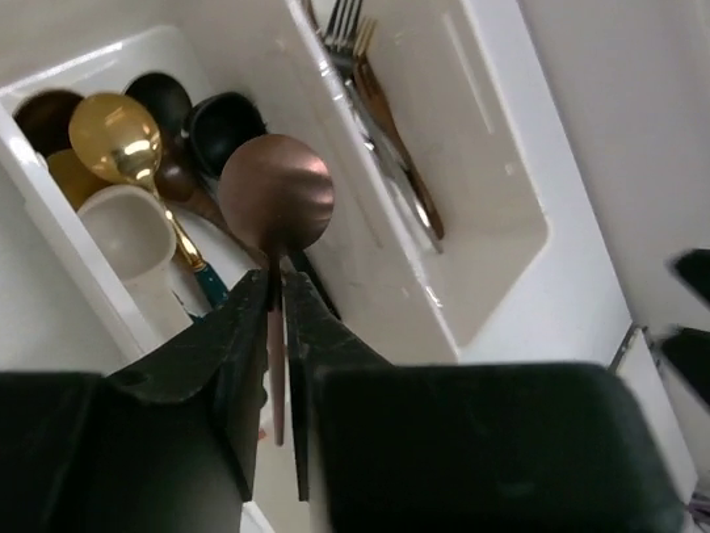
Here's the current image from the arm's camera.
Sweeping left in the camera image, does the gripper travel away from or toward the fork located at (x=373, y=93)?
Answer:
Away from.
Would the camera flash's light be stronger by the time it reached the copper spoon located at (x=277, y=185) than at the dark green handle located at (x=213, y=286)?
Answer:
Yes.
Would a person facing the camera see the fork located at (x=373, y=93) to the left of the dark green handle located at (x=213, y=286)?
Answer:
Yes.
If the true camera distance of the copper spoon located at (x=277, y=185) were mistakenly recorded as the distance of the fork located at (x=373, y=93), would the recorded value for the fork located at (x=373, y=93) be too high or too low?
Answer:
Too low.
